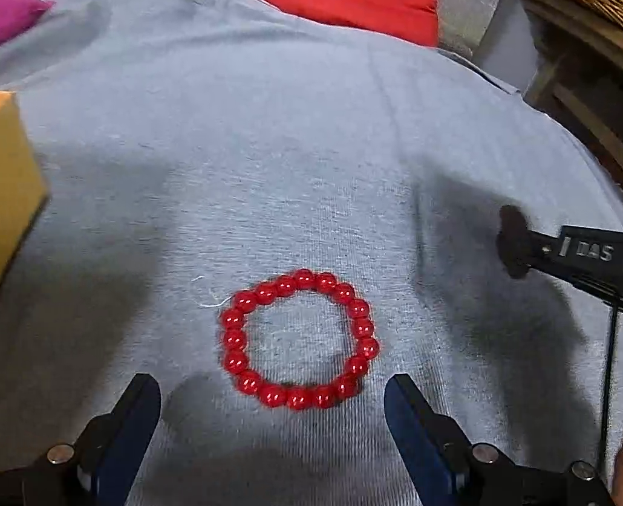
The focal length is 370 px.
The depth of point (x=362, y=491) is 111 mm.
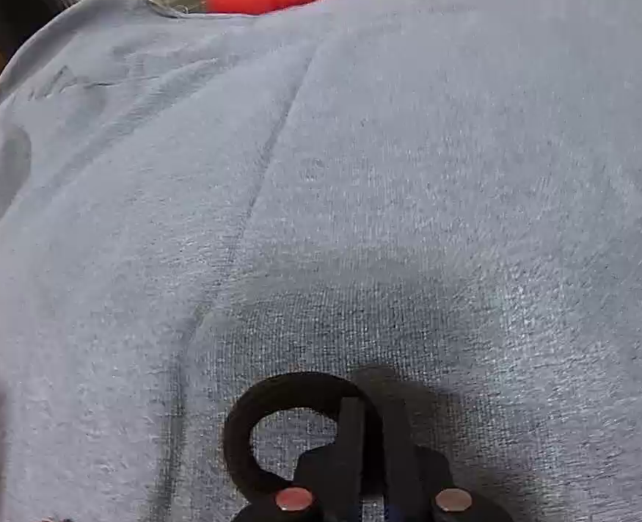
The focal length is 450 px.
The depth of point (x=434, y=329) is 143 mm.
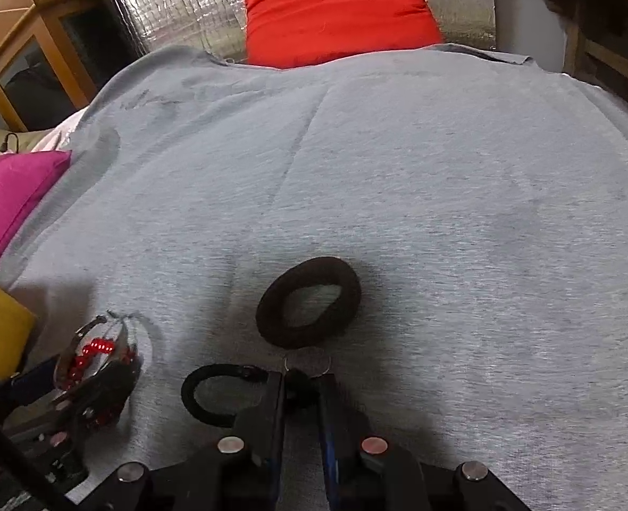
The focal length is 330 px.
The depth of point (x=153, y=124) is 408 mm.
